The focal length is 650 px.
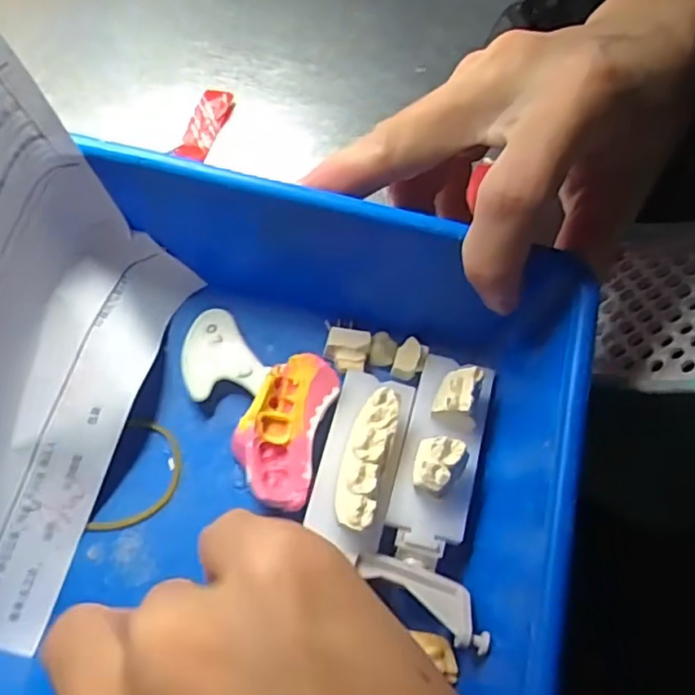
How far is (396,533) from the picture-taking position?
0.207 m

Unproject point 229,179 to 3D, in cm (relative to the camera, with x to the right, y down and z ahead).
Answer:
(-3.4, -4.9, 18.8)

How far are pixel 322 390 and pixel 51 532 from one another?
0.097 m

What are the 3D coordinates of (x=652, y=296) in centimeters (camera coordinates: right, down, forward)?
(10.7, -1.8, 22.8)

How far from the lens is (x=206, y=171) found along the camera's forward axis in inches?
7.43

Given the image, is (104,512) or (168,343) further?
(168,343)

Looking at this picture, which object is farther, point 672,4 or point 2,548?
point 672,4

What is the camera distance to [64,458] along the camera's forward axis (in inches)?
8.15

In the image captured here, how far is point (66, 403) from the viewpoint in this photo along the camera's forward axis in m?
0.207

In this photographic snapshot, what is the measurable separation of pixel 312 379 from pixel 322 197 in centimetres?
6.2

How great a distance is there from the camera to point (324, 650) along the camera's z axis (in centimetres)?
10.8

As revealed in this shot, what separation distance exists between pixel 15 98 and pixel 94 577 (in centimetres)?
14.4

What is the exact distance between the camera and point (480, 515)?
0.691 feet

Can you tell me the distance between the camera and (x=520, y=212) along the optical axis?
0.556ft

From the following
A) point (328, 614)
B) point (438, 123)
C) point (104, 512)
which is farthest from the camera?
point (104, 512)

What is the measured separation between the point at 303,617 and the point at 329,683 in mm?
11

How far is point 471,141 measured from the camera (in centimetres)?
19.1

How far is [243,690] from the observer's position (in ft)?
0.339

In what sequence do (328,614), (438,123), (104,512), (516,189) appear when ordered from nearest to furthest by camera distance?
(328,614)
(516,189)
(438,123)
(104,512)

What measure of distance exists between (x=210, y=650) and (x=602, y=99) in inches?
6.41

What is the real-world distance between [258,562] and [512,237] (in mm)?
107

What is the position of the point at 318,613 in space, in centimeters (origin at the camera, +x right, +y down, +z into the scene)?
(-0.5, 4.6, 11.3)
